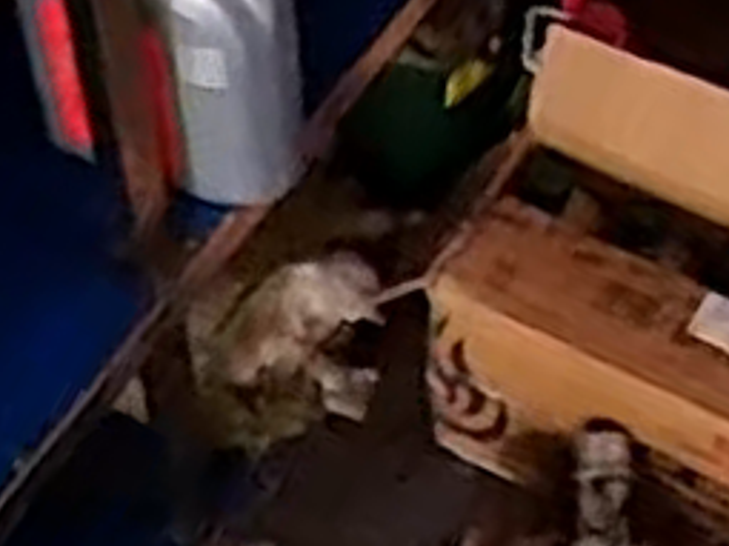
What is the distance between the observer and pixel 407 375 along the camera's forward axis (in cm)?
177.4

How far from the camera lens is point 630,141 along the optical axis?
5.606 ft

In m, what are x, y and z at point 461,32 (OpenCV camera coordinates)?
(0.093, -0.229, 1.734)

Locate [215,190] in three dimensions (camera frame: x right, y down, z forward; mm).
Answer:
(-112, -63, 1391)

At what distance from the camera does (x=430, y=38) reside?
5.652ft

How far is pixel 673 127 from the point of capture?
65.58 inches

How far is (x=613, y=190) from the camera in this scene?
5.736 feet

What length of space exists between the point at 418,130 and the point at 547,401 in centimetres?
31.6

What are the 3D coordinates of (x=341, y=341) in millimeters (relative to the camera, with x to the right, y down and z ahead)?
(-21, 65, 1754)

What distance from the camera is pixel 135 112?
132.6 cm

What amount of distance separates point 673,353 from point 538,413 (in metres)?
0.17

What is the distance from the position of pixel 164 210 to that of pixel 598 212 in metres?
0.54

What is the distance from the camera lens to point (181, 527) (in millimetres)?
1700

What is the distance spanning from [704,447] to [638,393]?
7.3cm

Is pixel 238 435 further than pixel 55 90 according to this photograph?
Yes

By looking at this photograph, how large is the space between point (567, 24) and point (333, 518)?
528 mm

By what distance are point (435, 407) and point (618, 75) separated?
0.37 metres

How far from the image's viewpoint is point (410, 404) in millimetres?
1779

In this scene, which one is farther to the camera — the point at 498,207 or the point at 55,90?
the point at 498,207

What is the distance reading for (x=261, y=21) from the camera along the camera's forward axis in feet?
4.11
